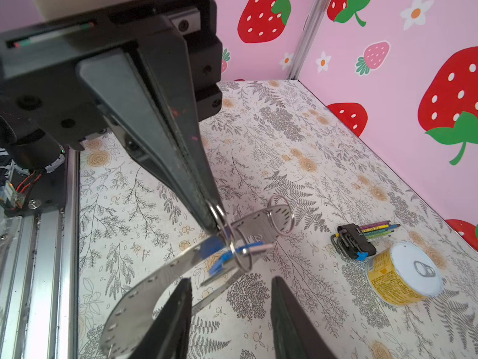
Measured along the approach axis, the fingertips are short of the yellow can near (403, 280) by 14 centimeters.
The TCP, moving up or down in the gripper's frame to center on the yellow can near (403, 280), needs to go 18 centimeters down.
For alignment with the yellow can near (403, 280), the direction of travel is right.
